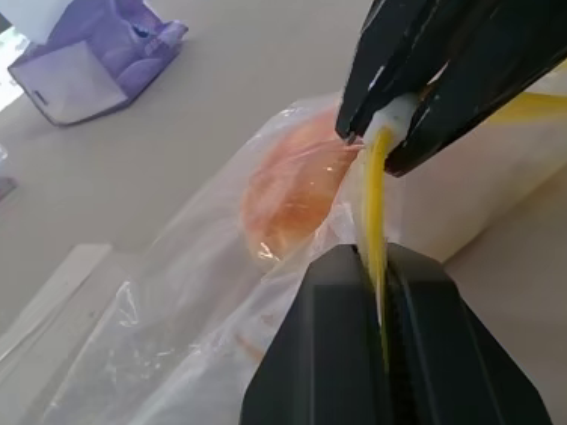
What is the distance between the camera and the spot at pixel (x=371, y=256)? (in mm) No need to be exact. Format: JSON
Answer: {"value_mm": 88}
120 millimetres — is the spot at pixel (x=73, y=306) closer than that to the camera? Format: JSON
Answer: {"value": false}
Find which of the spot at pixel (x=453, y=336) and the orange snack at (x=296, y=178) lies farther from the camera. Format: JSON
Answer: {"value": "orange snack at (x=296, y=178)"}
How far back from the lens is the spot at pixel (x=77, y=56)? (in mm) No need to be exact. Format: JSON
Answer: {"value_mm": 441}
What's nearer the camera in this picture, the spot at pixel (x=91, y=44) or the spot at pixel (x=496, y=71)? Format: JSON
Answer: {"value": "spot at pixel (x=496, y=71)"}
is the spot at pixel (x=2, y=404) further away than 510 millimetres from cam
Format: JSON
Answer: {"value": false}
